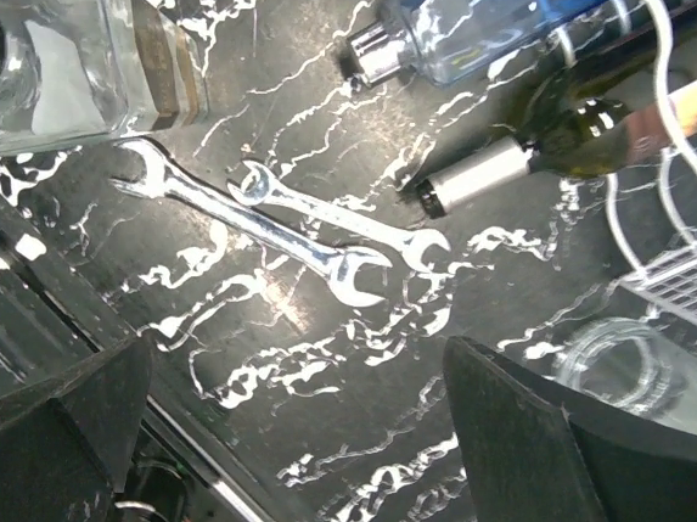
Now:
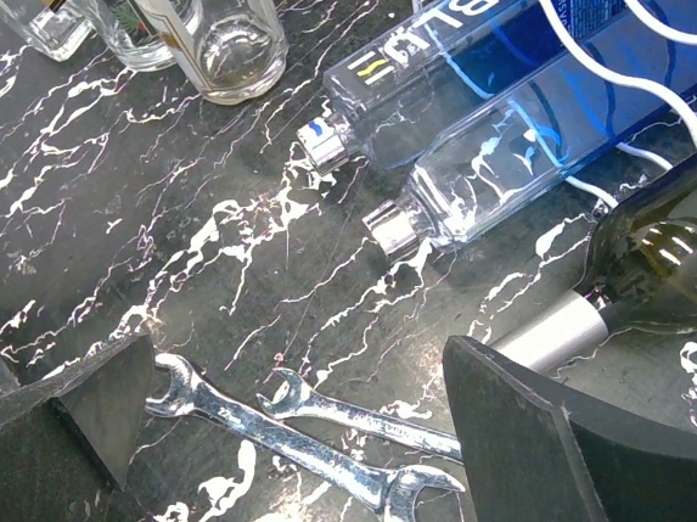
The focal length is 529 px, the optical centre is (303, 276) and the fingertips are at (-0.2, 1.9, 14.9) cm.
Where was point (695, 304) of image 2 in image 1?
[593, 167]
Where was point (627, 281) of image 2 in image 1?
[554, 135]
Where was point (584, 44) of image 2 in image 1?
out of view
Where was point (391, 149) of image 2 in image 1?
out of view
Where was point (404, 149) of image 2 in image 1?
out of view
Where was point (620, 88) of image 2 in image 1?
out of view
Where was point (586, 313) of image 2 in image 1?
[518, 159]
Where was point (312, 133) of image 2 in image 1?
out of view
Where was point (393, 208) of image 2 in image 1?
[383, 35]
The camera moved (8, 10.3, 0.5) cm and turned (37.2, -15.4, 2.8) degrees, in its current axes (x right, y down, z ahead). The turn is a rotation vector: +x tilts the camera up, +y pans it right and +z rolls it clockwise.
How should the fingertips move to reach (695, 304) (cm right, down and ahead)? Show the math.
In image 1: (593, 167)
Lens distortion: small
Corrected for the turn = (593, 167) rotated by (-37.2, 15.4, -2.8) degrees = (859, 524)
Disparity in y = 524 - 304 = 220 px
Pixels from centre = 524 - 276 = 248 px
Depth = (focal length * move down - pixels from centre * move ahead) / disparity = (529 * 10.3 - 248 * 0.5) / 220 = (5448.7 - 124) / 220 = 5324.7 / 220 = 24.2 cm
Right of the camera: about 18.2 cm
Down from the camera: about 1.3 cm
From the fingertips = (right, down, depth) - fingertips = (18.2, 1.3, 24.2) - (-0.2, 1.9, 14.9) = (18.4, -0.6, 9.3) cm
Between the fingers? no
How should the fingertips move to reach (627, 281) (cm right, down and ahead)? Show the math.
In image 1: (554, 135)
Lens distortion: small
Corrected for the turn = (554, 135) rotated by (-37.2, 15.4, -2.8) degrees = (778, 482)
Disparity in y = 482 - 281 = 201 px
Pixels from centre = 482 - 276 = 206 px
Depth = (focal length * move down - pixels from centre * move ahead) / disparity = (529 * 10.3 - 206 * 0.5) / 201 = (5448.7 - 103) / 201 = 5345.7 / 201 = 26.6 cm
Right of the camera = (x - centre x) * depth / focal length = (627 - 303) * 26.6 / 529 = 16.3 cm
Down from the camera = (y - centre y) * depth / focal length = (281 - 276) * 26.6 / 529 = 0.3 cm
From the fingertips = (right, down, depth) - fingertips = (16.3, 0.3, 26.6) - (-0.2, 1.9, 14.9) = (16.5, -1.6, 11.7) cm
Between the fingers? no
